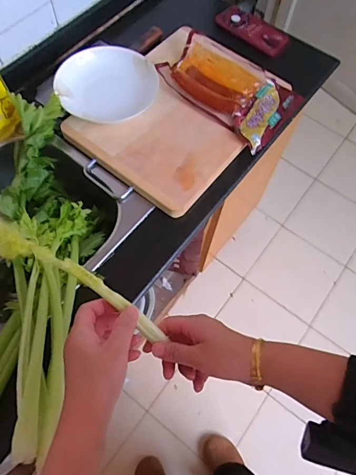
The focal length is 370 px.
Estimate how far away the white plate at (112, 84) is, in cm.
72.3
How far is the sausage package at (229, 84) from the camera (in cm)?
75.9
